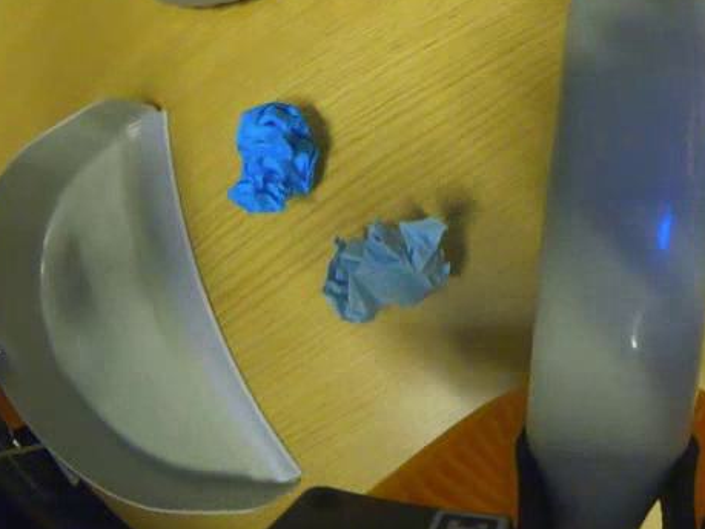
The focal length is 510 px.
Find the distance between the grey broom at pixel [625, 223] and the dark blue ball at pixel [275, 156]. Answer in cm. Leave out the unit.
14.3

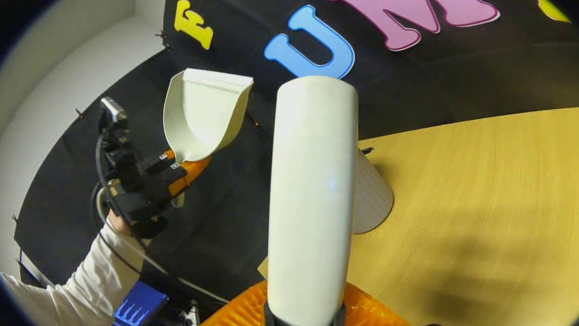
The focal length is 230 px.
Find the distance between the bin at pixel [372, 194] and the broom at pixel [310, 204]. Answer in cm. Leave out the unit.
59.2

